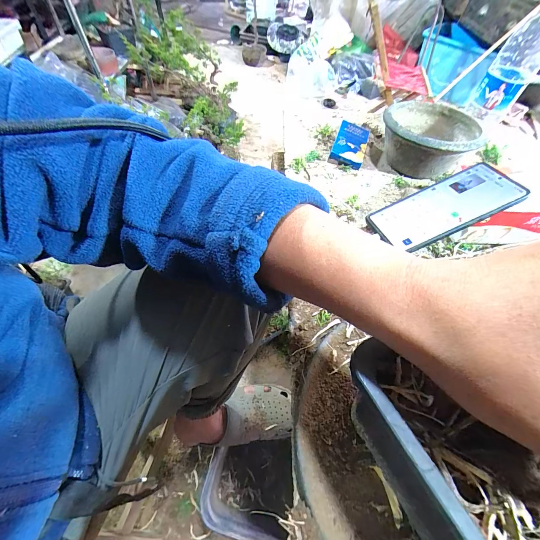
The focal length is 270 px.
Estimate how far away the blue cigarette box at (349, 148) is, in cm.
47.6
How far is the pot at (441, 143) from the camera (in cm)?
45.1
